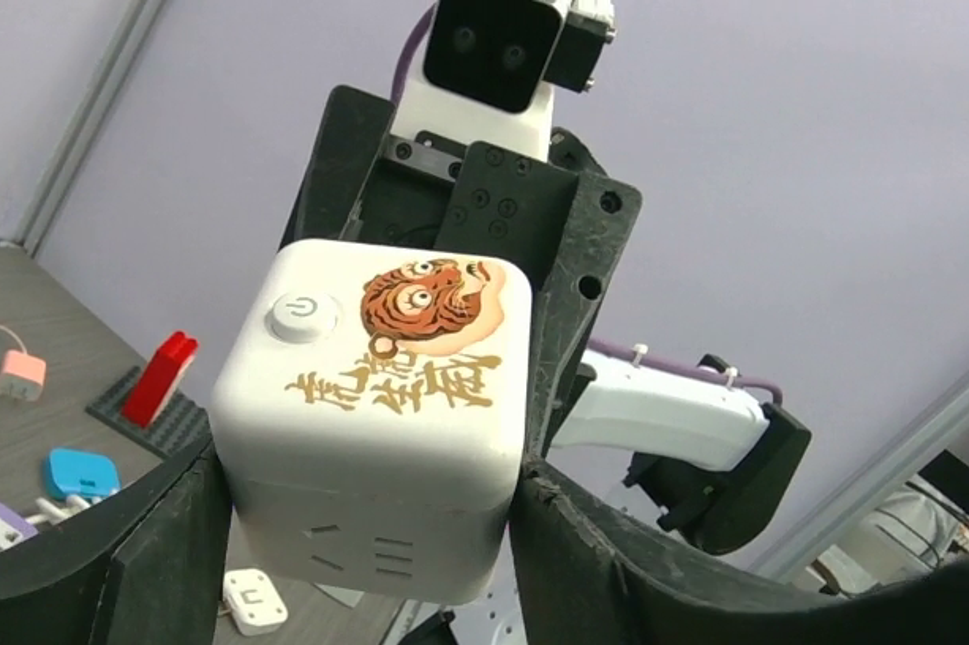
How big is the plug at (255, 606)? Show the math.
Physical size ≈ 6.7 cm
Edges: (237, 571), (269, 631)
Apparent size = √((269 − 237)² + (631 − 571)²) = 68 px
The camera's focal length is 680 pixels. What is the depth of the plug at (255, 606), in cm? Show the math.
Distance from the camera = focal length × physical size / apparent size = 680 × 6.7 / 68 = 67.0 cm
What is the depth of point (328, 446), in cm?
11.8
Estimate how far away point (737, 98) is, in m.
0.700
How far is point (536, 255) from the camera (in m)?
0.234
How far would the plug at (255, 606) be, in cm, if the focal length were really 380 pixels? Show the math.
Distance from the camera = focal length × physical size / apparent size = 380 × 6.7 / 68 = 37.4 cm
